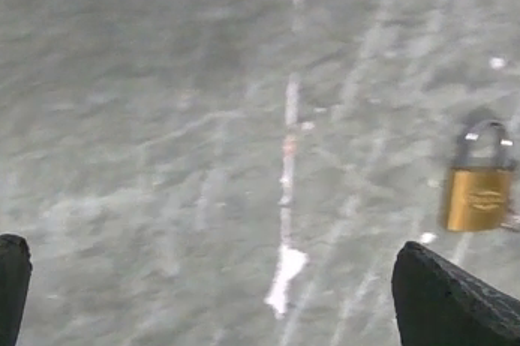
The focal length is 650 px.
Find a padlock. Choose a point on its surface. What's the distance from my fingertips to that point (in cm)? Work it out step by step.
Where the fingertips would meet: at (208, 249), depth: about 14.9 cm
Padlock: at (477, 198), depth: about 32.3 cm
Ahead = object depth - fingertip depth = 32.3 - 14.9 = 17.4 cm
Right of the fingertips: about 12.7 cm
Down from the fingertips: about -0.5 cm
Distance = sqrt(ahead^2 + right^2 + down^2) = sqrt(17.4^2 + 12.7^2 + (-0.5)^2) = 21.5 cm
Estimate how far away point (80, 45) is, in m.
0.240
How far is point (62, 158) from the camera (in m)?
0.247
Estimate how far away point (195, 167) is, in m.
0.270
